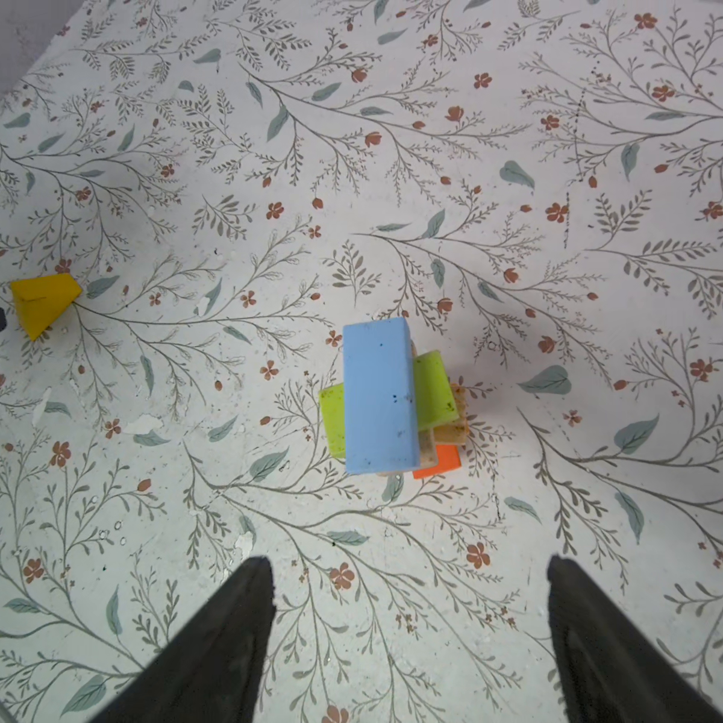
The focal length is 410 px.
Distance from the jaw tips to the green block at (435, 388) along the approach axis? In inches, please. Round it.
Around 4 inches forward.
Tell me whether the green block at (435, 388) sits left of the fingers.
No
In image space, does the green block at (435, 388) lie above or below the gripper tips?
The green block at (435, 388) appears above the gripper tips in the picture.
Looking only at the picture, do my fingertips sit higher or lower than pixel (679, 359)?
The fingertips are lower in the picture.
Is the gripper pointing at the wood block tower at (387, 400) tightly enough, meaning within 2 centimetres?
Yes
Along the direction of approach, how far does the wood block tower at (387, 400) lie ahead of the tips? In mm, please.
I'd say 80 millimetres.
